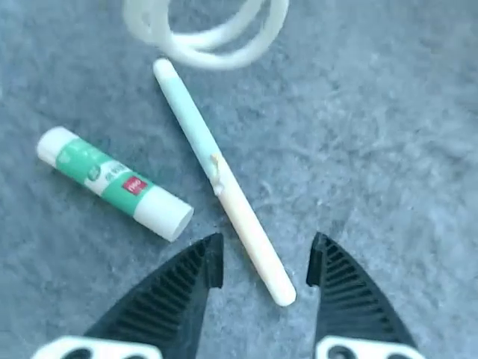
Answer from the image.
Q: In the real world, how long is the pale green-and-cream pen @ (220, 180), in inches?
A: 5.7 inches
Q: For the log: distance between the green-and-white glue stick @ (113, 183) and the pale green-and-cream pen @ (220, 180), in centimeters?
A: 5.1 centimeters
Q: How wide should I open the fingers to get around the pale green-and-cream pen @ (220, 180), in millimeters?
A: 12 millimeters
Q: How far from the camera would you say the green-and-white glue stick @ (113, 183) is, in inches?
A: 6.3 inches
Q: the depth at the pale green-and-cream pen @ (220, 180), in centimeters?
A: 16.9 centimeters
